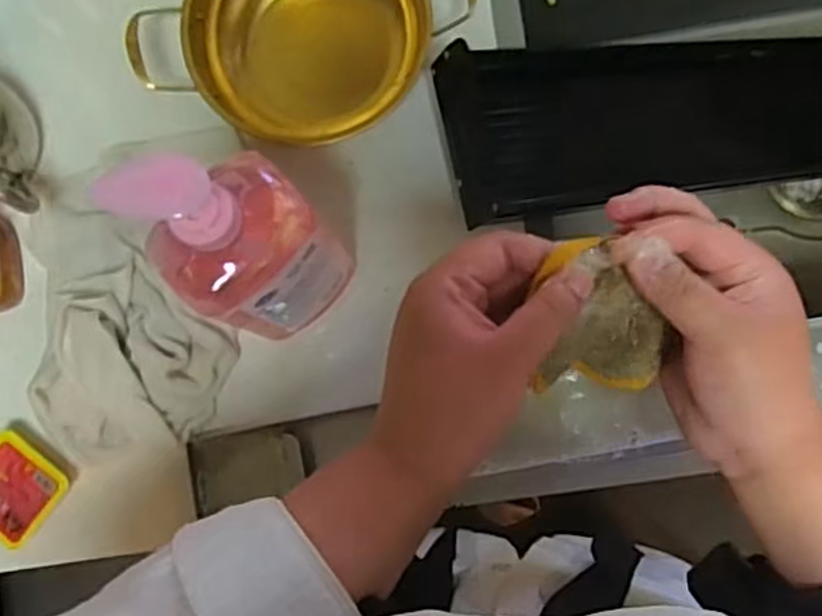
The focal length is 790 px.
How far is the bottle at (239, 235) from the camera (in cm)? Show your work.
Edges: (144, 155), (300, 331)
Real size: about 14.6 cm
Size in pixels = sqrt((300 - 144)^2 + (331 - 155)^2) = 235 px
Depth = focal length * real size / size in pixels = 790 * 14.6 / 235 = 49.1 cm
